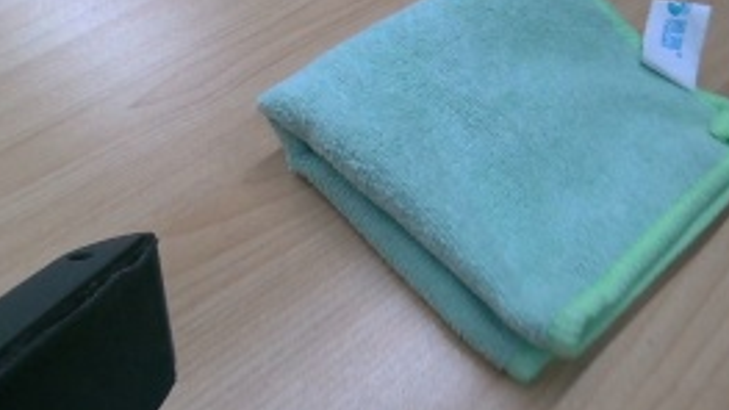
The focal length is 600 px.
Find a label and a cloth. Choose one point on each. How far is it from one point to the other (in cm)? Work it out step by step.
Label: pixel (674, 45), depth: about 21.3 cm
Cloth: pixel (519, 139), depth: about 19.0 cm
Gap in the image plane: about 7.0 cm
Depth gap = 21.3 - 19.0 = 2.3 cm
Total distance = sqrt(gap in the image plane^2 + depth gap^2) = sqrt(7.0^2 + 2.3^2) = 7.4 cm
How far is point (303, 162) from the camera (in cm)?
19.2
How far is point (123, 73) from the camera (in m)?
0.221
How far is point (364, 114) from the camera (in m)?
0.182
